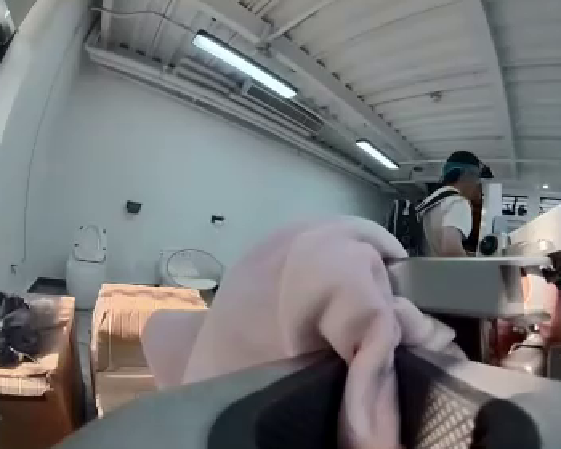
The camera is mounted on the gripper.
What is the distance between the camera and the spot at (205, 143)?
3.55 meters.
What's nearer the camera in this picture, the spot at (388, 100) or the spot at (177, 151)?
The spot at (388, 100).
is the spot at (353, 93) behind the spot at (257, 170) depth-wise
Nope.
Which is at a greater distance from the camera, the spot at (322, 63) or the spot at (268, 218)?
The spot at (268, 218).
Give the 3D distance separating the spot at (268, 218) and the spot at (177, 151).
1.75 meters.
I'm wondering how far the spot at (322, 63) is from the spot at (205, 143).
1.96 meters.
